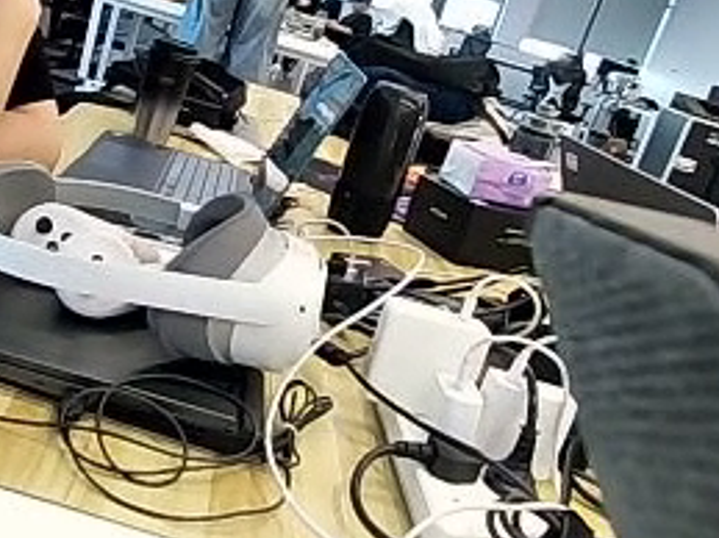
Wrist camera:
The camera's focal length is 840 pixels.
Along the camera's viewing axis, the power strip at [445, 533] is 54 centimetres out.
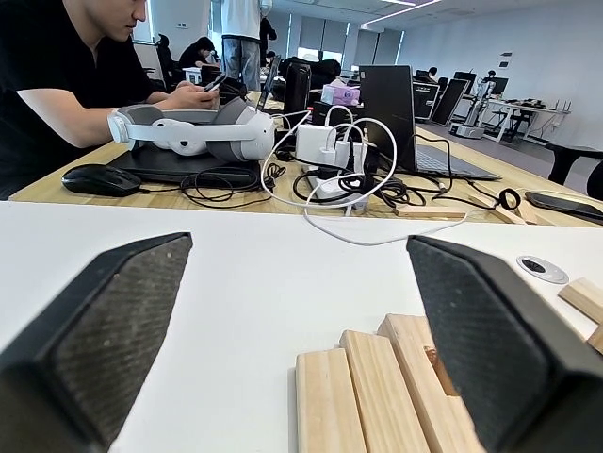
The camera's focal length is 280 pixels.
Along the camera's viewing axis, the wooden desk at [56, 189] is 41 centimetres out.
